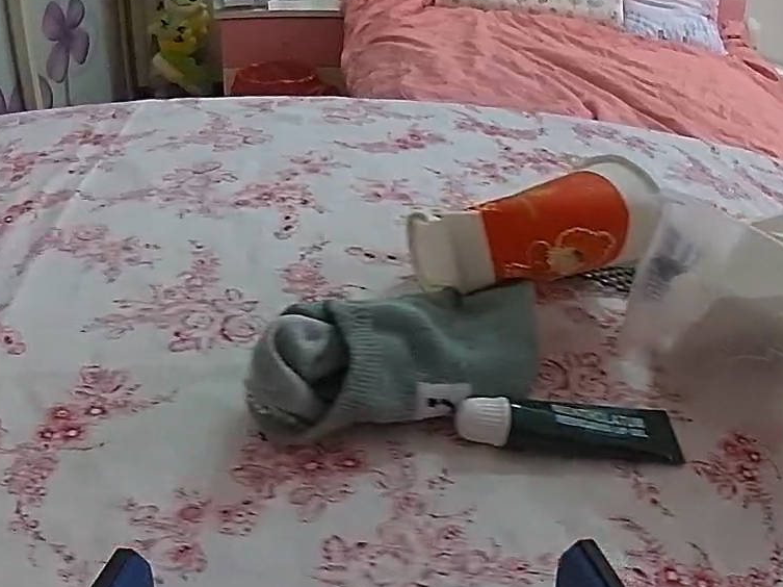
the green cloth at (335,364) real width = 3.8 centimeters.
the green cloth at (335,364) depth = 18.7 centimeters.
